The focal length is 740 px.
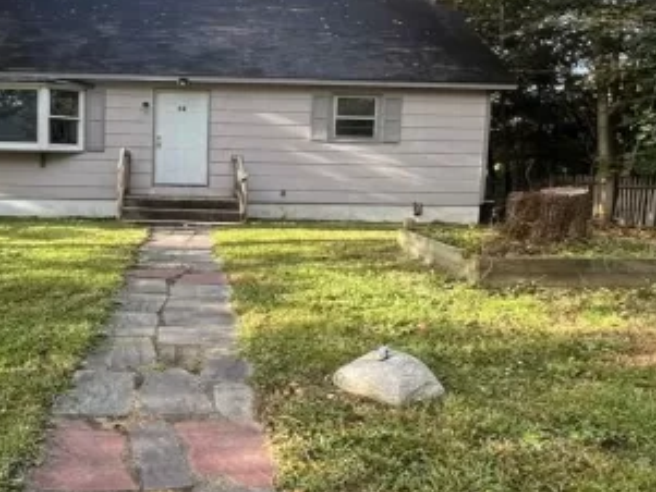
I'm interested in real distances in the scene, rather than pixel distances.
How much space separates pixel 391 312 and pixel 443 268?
1.69m

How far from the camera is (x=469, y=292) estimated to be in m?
5.65

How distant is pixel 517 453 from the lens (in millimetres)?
2856

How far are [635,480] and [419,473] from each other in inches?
27.7

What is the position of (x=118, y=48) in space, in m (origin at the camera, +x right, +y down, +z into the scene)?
(-3.50, -3.29, 11.82)

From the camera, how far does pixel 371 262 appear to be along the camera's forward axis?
7062 millimetres

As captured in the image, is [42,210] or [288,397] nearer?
[288,397]

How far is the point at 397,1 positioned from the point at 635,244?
348 inches

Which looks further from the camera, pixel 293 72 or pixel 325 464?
pixel 293 72

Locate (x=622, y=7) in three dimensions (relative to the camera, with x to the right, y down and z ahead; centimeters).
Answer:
(455, -380, 1253)

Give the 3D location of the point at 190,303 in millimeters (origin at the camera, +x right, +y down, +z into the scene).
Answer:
(-1003, 413, 5239)

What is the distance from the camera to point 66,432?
2839 millimetres

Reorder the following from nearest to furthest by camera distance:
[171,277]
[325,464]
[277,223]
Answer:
1. [325,464]
2. [171,277]
3. [277,223]

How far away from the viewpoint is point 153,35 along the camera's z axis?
12.4 m

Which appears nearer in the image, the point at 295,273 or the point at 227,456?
the point at 227,456

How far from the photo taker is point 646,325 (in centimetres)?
490

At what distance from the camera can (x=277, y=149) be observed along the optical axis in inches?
476

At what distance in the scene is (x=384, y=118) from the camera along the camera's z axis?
12.3m

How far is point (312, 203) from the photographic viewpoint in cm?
1231

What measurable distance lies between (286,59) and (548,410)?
32.1 feet

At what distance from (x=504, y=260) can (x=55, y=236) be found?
5.22 metres

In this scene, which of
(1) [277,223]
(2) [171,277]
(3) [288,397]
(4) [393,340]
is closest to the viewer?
(3) [288,397]

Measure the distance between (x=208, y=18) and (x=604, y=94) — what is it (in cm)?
702
